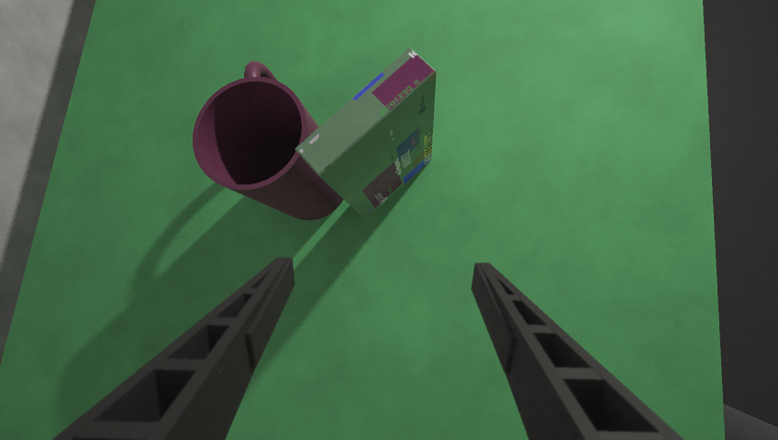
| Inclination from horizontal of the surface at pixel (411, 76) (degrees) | 0 |
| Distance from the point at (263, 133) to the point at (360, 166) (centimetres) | 11 |
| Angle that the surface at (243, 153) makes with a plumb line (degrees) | 0 |
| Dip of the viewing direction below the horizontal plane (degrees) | 79 |
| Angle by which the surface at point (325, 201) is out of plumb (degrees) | 0 |
